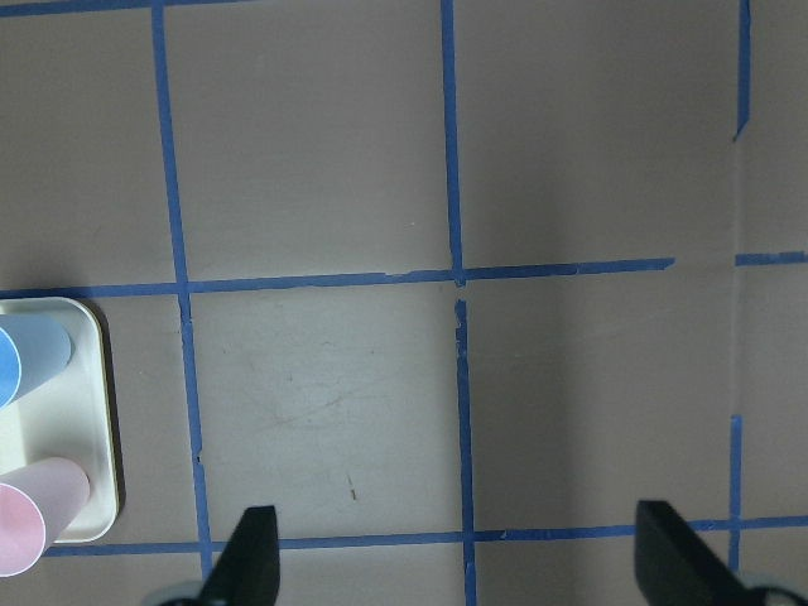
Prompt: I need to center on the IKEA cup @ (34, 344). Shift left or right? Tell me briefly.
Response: Confirmed: left.

